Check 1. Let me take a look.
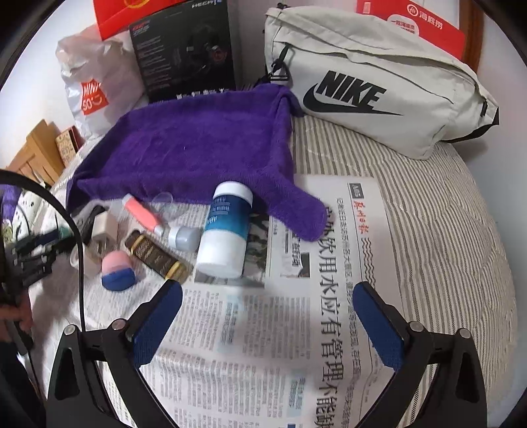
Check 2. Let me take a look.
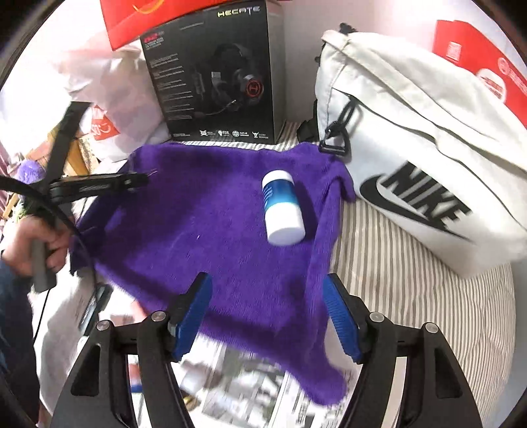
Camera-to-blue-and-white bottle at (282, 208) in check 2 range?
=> It's about 7.5 inches away.
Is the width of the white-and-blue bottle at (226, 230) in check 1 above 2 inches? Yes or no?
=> No
